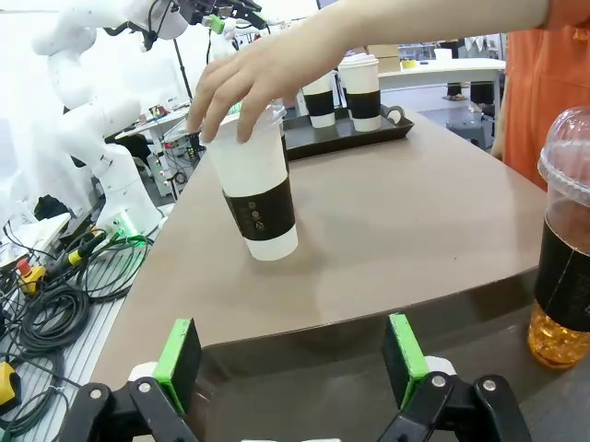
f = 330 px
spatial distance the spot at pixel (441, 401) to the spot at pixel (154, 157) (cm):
308.1
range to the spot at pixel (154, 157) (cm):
278.0
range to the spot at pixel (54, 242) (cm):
92.2
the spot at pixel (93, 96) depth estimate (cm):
70.8
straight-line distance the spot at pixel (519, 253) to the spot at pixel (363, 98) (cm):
50.9
